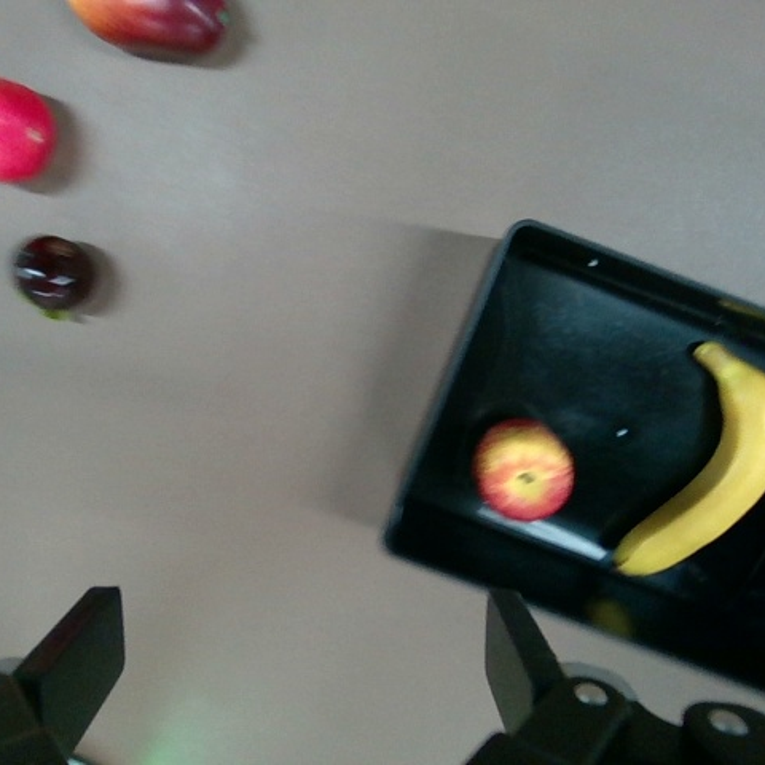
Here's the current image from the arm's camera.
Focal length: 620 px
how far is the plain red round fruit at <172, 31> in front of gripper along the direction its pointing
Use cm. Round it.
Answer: roughly 28 cm
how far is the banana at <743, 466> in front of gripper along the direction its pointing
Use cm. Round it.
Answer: roughly 29 cm
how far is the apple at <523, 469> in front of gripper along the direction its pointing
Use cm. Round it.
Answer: roughly 28 cm
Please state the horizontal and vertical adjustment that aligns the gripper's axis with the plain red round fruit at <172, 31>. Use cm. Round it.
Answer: left 11 cm, up 28 cm
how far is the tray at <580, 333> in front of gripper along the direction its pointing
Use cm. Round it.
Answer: roughly 33 cm
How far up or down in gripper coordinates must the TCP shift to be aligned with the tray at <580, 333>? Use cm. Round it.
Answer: up 8 cm
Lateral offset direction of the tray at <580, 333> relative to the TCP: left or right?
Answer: right
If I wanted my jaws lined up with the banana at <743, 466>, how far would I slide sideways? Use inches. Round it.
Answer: right 12 in
